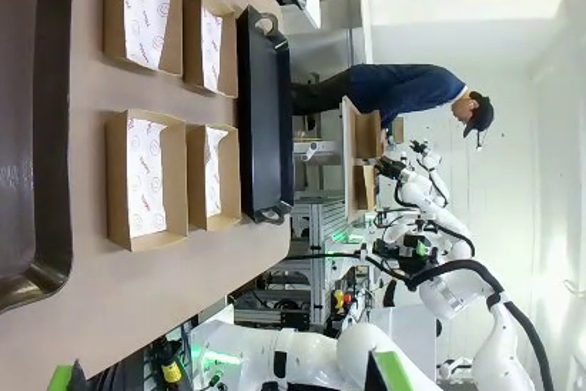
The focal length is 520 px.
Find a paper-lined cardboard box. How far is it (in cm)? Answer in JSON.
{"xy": [224, 163], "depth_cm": 81.0}
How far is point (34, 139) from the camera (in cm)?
40.0
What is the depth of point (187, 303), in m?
0.680
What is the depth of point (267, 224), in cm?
101.1
